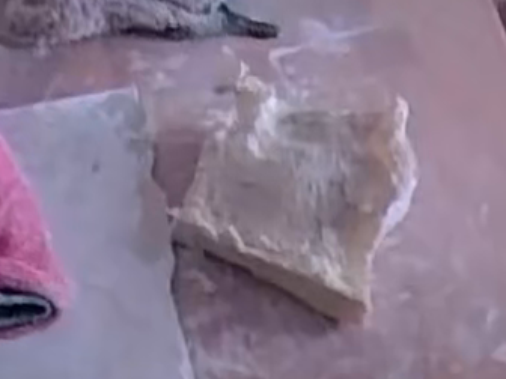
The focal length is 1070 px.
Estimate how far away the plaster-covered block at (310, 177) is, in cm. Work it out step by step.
Opposite edges: (402, 97), (320, 313)
Physical size ≈ 11.0 cm
Apparent size = √((402 − 320)² + (313 − 97)²) = 231 px
Distance = focal length × physical size / apparent size = 1070 × 11.0 / 231 = 51.0 cm
